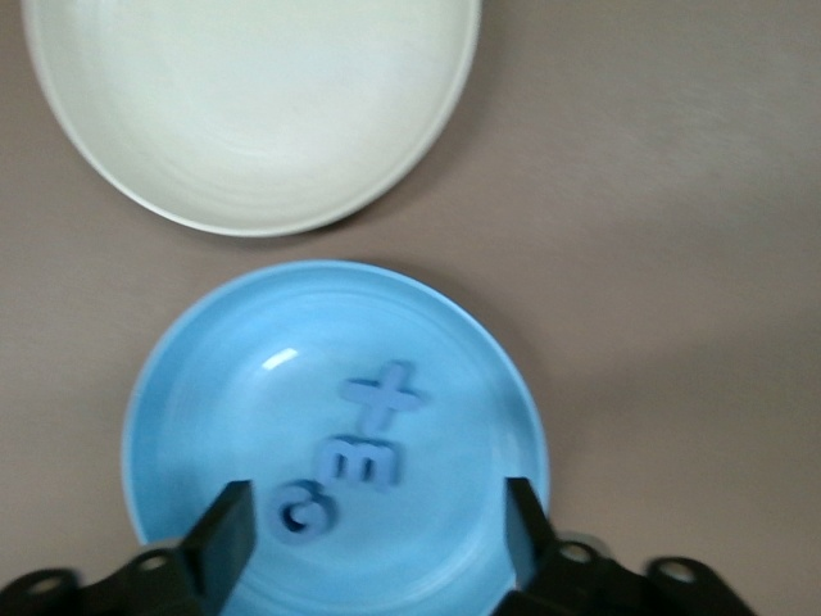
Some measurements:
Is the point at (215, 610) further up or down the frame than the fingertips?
The point at (215, 610) is further down in the frame.
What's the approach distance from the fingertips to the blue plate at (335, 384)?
The blue plate at (335, 384) is 8.8 centimetres ahead.
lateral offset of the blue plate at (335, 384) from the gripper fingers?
Around 2.8 centimetres left.
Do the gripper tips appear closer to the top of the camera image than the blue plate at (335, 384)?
No.
